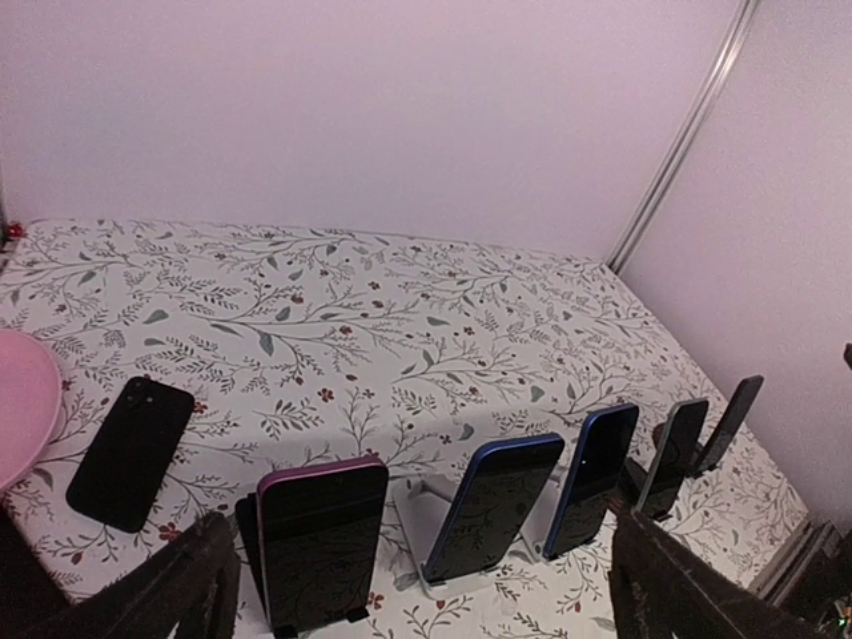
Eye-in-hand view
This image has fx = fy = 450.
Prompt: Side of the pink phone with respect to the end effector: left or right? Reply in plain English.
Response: Relative to my fingers, the pink phone is on my left.

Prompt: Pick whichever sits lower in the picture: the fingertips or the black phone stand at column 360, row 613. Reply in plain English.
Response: In the picture, the black phone stand at column 360, row 613 appears lower than the fingertips.

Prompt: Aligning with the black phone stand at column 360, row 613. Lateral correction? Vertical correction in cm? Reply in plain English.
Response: The in-plane displacement between the gripper axis and the black phone stand at column 360, row 613 amounts to 4.5 cm to the left and 22.5 cm down.

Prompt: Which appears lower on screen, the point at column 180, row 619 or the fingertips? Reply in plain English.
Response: In the camera image, the point at column 180, row 619 appears lower than the fingertips.

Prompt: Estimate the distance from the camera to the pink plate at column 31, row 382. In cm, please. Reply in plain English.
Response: From the lens, the pink plate is about 30.5 cm away.

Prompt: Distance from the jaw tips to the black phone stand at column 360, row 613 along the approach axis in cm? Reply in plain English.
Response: The remaining forward travel before the fingers are even with the black phone stand at column 360, row 613 is 9.3 cm.

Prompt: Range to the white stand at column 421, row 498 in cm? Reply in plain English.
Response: The camera sees the white stand at column 421, row 498 at a depth of 38.5 cm.

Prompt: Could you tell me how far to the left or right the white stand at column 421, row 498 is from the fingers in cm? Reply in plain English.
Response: The lateral move that lines the hand up with the white stand at column 421, row 498 is 0.2 cm to the left.

